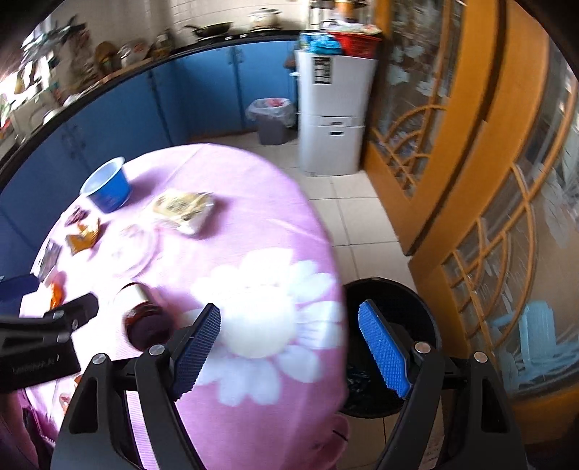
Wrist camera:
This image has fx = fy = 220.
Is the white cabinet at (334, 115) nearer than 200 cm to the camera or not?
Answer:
yes
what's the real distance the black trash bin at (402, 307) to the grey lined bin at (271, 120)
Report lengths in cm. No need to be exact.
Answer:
133 cm or so.
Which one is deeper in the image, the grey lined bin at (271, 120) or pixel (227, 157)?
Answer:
The farther one is the grey lined bin at (271, 120).
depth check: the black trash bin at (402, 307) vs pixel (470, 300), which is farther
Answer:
Pixel (470, 300) sits farther back.
